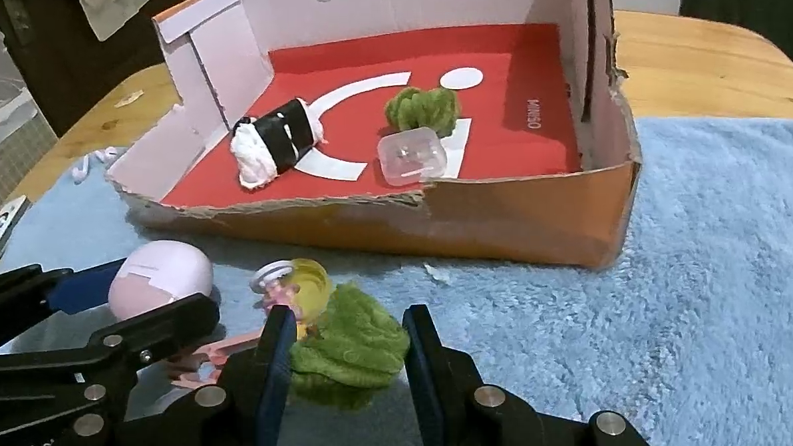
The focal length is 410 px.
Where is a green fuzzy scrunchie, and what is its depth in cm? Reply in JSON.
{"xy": [414, 108], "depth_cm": 22.8}
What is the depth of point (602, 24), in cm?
15.4
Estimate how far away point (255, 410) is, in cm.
7.3
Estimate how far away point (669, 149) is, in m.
0.180
